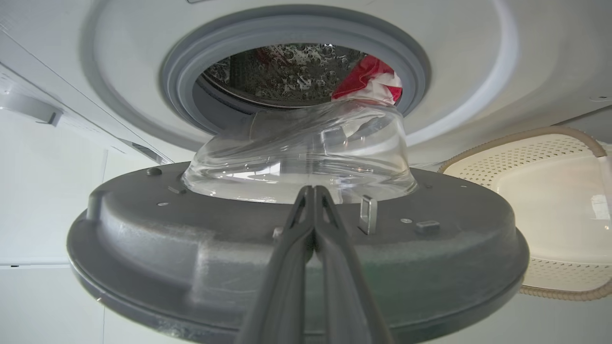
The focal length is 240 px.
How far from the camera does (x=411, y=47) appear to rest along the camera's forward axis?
20.1 centimetres

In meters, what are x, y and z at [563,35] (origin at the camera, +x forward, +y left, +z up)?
(0.155, -0.182, 0.109)

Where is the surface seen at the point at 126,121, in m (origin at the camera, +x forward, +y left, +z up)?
(0.325, 0.251, 0.096)

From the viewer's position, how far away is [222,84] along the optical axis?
37.3 centimetres

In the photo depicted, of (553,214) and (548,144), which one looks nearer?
(548,144)

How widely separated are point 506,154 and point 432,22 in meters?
0.29

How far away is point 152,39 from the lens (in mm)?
201

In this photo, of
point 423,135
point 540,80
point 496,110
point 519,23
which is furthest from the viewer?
point 423,135

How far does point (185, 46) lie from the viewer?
0.680 feet

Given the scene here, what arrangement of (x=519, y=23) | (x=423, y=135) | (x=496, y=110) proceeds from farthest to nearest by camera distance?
(x=423, y=135) → (x=496, y=110) → (x=519, y=23)

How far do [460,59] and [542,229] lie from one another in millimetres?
388

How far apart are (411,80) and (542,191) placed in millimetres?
365

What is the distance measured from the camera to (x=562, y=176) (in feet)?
1.19

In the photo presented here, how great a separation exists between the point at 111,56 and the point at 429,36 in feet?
0.95

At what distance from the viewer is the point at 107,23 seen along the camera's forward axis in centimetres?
18.3

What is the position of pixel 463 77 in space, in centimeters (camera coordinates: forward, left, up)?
(23.0, -15.6, 11.2)

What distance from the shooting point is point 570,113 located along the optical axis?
0.841 feet

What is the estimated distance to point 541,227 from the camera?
406 millimetres

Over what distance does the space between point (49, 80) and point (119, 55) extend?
0.318 ft

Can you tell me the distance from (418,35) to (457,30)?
29 millimetres

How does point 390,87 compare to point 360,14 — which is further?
point 390,87

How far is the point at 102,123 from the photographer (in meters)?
0.34

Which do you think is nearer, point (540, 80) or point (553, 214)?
point (540, 80)
